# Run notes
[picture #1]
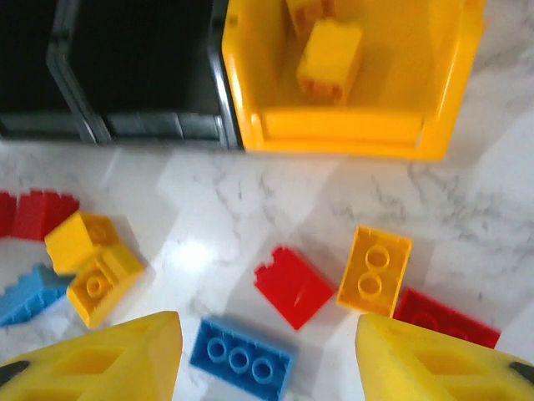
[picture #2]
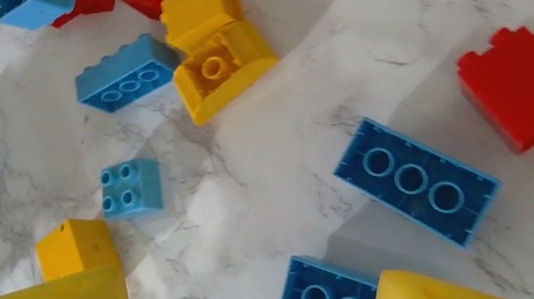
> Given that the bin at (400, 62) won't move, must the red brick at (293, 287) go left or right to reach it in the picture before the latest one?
Right
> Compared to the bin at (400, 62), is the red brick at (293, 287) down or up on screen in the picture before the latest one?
Down
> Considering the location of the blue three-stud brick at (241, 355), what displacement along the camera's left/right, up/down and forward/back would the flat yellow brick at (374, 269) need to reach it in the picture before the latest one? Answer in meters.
Left: 0.079 m, down: 0.059 m and forward: 0.020 m
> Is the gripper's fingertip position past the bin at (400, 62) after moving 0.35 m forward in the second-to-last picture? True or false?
True
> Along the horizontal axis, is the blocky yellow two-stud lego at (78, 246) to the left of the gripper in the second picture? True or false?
True
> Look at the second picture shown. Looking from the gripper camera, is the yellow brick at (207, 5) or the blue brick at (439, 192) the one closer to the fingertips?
The blue brick
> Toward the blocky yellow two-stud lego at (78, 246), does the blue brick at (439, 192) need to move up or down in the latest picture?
Down
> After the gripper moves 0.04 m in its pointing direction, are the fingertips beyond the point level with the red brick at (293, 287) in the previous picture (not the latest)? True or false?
False
